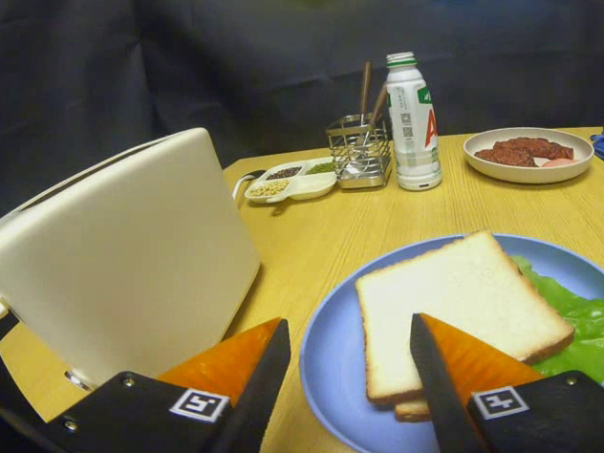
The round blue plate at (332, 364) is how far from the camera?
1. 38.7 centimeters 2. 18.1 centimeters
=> 2
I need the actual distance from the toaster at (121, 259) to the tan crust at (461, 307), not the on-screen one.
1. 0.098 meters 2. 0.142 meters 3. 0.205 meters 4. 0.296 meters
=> 3
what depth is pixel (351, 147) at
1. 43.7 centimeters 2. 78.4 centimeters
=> 1
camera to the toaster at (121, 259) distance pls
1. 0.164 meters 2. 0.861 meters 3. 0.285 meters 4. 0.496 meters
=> 1
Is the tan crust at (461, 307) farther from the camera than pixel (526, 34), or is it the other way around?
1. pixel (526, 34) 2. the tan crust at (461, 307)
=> 1
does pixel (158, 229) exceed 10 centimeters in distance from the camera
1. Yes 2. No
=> 1
